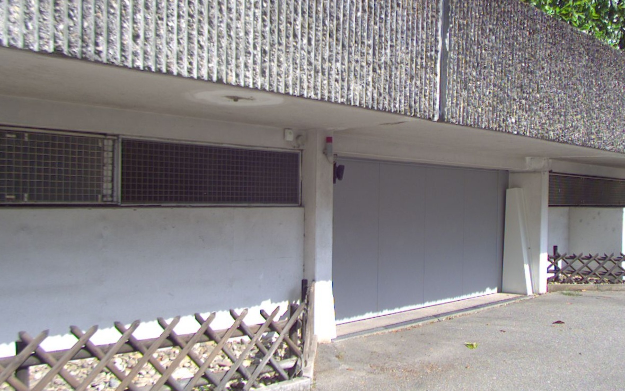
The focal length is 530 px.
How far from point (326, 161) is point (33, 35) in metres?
3.58

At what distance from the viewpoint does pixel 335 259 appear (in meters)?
6.63

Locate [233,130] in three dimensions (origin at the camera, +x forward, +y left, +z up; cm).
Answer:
(523, 78, 62)

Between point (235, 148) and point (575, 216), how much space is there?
24.3 ft

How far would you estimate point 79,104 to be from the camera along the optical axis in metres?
4.33

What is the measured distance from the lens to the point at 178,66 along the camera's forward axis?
299cm

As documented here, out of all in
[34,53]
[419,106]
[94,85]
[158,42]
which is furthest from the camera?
[419,106]

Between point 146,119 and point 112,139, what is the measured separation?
1.07 ft

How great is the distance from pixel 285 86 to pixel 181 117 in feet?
5.84

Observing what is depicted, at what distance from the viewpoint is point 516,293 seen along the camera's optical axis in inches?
346

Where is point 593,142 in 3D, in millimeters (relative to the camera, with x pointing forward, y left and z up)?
(6483, -3500, 632)

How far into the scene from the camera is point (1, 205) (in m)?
4.09

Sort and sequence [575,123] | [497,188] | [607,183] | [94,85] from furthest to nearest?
[607,183], [497,188], [575,123], [94,85]

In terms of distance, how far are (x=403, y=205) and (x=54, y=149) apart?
4.64 meters

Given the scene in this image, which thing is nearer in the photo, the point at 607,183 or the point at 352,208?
the point at 352,208

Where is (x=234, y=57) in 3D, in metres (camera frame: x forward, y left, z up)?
(3.20, 0.47, 0.80)

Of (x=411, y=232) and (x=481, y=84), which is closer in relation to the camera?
(x=481, y=84)

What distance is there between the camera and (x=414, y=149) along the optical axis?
22.9 ft

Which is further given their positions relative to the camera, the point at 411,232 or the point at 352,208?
the point at 411,232

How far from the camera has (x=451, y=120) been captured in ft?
15.4

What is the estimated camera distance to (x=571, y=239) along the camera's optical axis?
32.5ft

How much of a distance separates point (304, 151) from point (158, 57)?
120 inches

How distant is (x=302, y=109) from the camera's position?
441 cm
